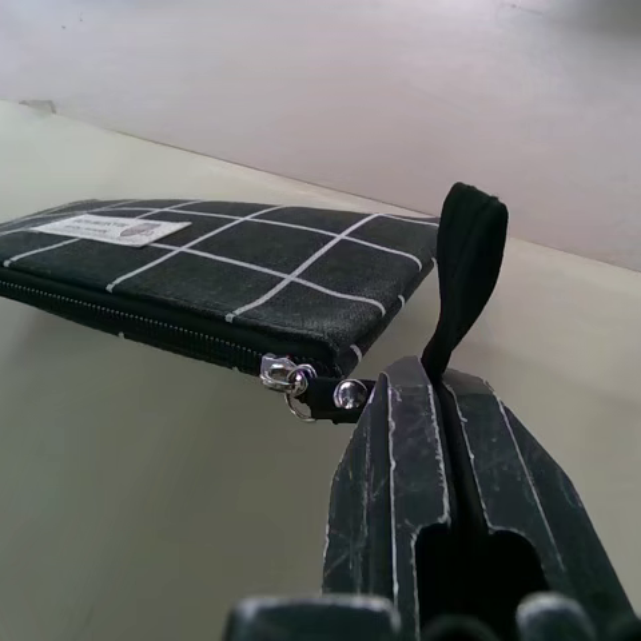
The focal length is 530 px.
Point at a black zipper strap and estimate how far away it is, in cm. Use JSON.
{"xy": [465, 273], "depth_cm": 8.5}
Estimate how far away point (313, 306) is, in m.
0.119
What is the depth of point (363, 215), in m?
0.182
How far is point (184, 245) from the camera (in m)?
0.155
